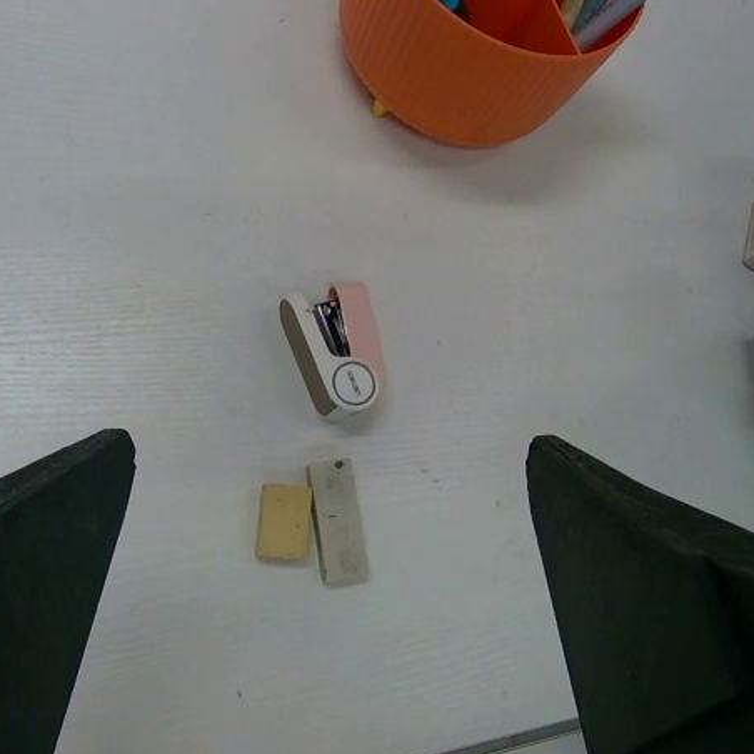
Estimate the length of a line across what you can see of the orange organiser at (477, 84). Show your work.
True size ~ 13.3 cm
Opposite edges: (347, 53), (611, 53)
Apparent size = 611 - 347 = 264 px
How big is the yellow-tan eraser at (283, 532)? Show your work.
True size ~ 3.2 cm
Opposite edges: (281, 559), (287, 486)
Apparent size = sqrt((287 - 281)**2 + (559 - 486)**2) = 73 px
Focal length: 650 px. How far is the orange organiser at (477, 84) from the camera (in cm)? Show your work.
Depth = focal length * true size / apparent size = 650 * 13.3 / 264 = 32.7 cm
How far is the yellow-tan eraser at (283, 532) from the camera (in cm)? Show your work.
Depth = focal length * true size / apparent size = 650 * 3.2 / 73 = 28.5 cm
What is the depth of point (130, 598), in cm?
27.1
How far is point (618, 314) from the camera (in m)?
0.385
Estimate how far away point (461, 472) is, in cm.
32.8
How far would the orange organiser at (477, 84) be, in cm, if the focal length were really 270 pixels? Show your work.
Depth = focal length * true size / apparent size = 270 * 13.3 / 264 = 13.6 cm
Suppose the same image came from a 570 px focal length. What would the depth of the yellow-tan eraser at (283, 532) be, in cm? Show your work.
Depth = focal length * true size / apparent size = 570 * 3.2 / 73 = 25.0 cm
